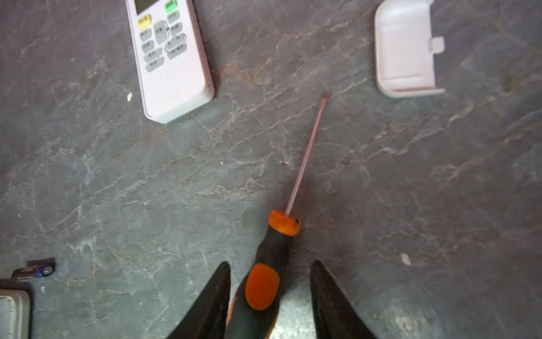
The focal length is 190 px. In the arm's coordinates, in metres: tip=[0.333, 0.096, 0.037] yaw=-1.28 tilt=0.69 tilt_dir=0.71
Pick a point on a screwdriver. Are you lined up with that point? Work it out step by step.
Screwdriver: pixel (262, 286)
Going straight down, the gripper lands at: (269, 269)
Error right in the picture ≈ -0.003 m
Error up in the picture ≈ -0.007 m
Picture right, in the arm's axes = (cos(yaw), sin(yaw)) = (cos(-1.28), sin(-1.28)) = (0.287, -0.958)
Picture up, in the arm's axes = (-sin(yaw), cos(yaw)) = (0.958, 0.287)
Move = error right × picture right + error up × picture up = -0.003 × (0.287, -0.958) + (-0.007) × (0.958, 0.287) = (-0.008, 0.001) m
Goal = tip + move = (0.333, 0.096) + (-0.008, 0.001) = (0.325, 0.097) m
Distance to move = √((-0.008)² + 0.001²) = 0.008 m
Lined up (within 0.02 m)? 0.008 < 0.02, so yes
